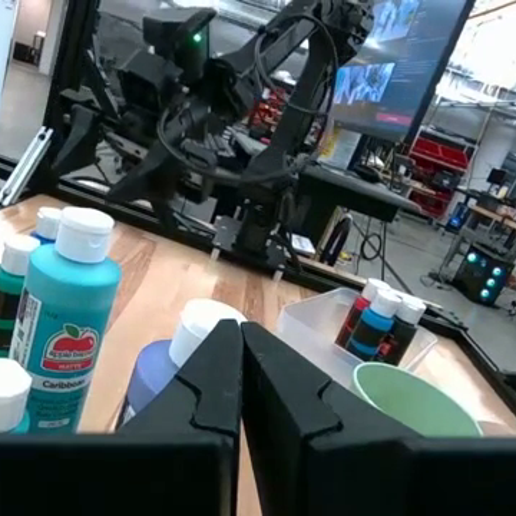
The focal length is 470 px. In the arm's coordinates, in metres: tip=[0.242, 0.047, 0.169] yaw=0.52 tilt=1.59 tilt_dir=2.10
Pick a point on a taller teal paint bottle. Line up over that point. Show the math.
Taller teal paint bottle: at (73, 274)
Spot straight below the gripper: below the image
Error right in the image: about -0.061 m
Error up in the image: about 0.123 m
Image right, in the arm's axes = (cos(yaw), sin(yaw)) = (cos(0.52), sin(0.52)) = (0.868, 0.497)
Image up, in the arm's axes = (-sin(yaw), cos(yaw)) = (-0.497, 0.868)
Move = error right * image right + error up * image up = -0.061 * (0.868, 0.497) + 0.123 * (-0.497, 0.868) = (-0.114, 0.076) m
Target = tip + move = (0.242, 0.047) + (-0.114, 0.076) = (0.128, 0.123) m
Length of the move = sqrt((-0.114)^2 + 0.076^2) = 0.137 m
Lined up before the move (within 0.02 m)? 0.137 >= 0.02, so no
